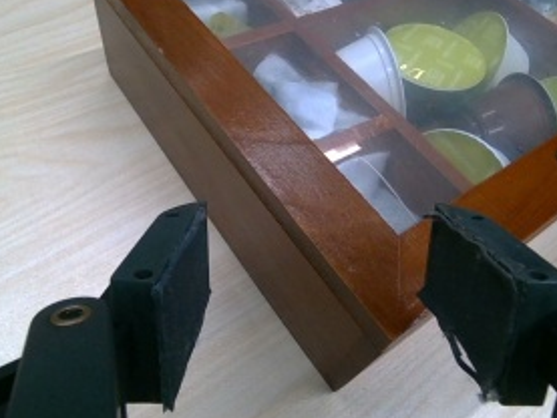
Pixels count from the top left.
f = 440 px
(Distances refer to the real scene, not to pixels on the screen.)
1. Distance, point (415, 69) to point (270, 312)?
12.2cm
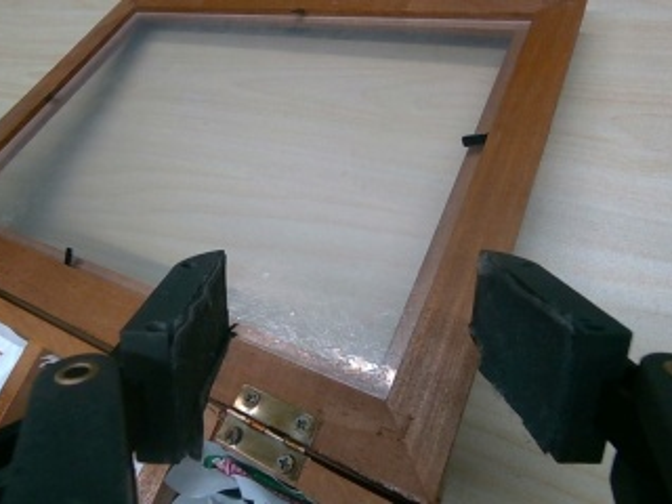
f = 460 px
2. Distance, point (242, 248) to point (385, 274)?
6.4cm
